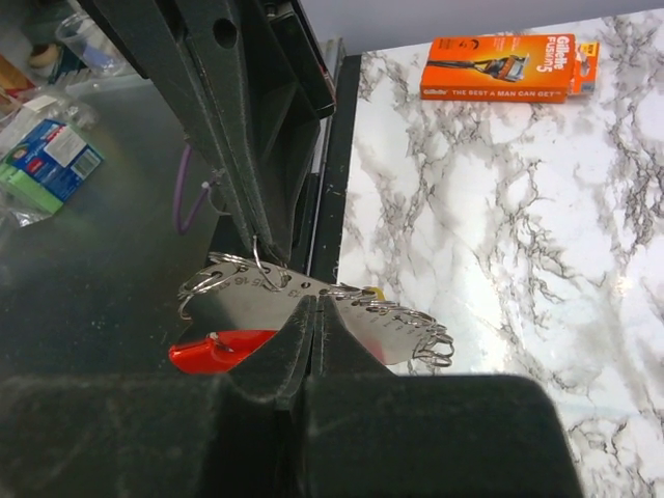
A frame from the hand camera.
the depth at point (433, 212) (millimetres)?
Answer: 454
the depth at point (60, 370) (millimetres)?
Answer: 458
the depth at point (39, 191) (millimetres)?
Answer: 575
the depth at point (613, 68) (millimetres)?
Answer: 498
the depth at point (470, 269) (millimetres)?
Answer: 410
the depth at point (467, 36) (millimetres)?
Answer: 558
